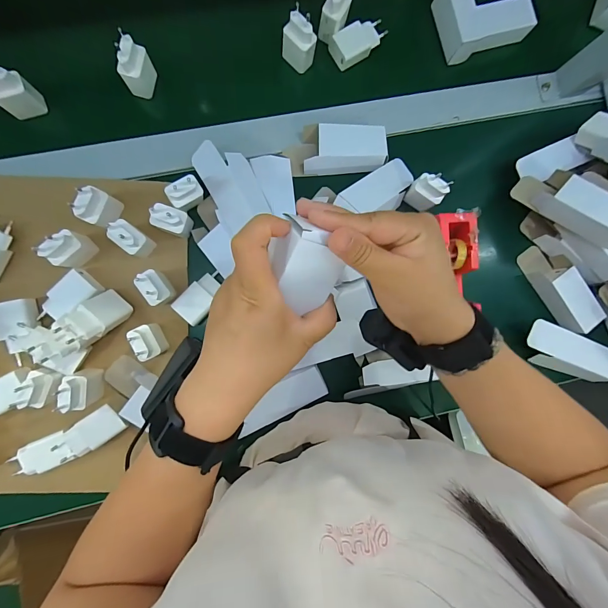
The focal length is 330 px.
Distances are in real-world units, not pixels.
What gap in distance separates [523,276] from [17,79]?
70.0cm

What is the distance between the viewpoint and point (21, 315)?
1.277 ft

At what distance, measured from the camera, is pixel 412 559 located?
0.542 feet

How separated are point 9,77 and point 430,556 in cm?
58.9

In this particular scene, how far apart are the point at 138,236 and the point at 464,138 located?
1.572 feet

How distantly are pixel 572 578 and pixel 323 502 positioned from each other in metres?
0.120

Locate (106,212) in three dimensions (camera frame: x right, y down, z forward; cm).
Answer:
(-23.5, -10.9, 39.6)

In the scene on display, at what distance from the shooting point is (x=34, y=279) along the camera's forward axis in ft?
1.440

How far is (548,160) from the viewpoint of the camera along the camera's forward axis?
1.510 ft

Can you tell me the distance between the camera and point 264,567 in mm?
164

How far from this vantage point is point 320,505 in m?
0.202

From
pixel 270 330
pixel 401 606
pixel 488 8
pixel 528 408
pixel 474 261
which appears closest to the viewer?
pixel 401 606

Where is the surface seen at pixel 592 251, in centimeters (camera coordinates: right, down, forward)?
(38.9, -7.1, 45.1)

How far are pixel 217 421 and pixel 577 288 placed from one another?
1.675 feet

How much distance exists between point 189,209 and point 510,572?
44.8 cm

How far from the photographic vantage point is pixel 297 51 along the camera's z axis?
0.439 meters

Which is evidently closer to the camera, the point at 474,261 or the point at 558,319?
the point at 474,261

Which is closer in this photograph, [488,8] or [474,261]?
[474,261]

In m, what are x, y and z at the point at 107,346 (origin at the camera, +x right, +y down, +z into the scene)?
(-0.256, 0.055, 0.435)

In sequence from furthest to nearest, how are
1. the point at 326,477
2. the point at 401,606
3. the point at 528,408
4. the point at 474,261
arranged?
1. the point at 474,261
2. the point at 528,408
3. the point at 326,477
4. the point at 401,606

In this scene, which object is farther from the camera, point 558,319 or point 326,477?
point 558,319

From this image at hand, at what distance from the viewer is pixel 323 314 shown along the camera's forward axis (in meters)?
0.240

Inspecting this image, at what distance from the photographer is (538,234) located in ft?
1.615
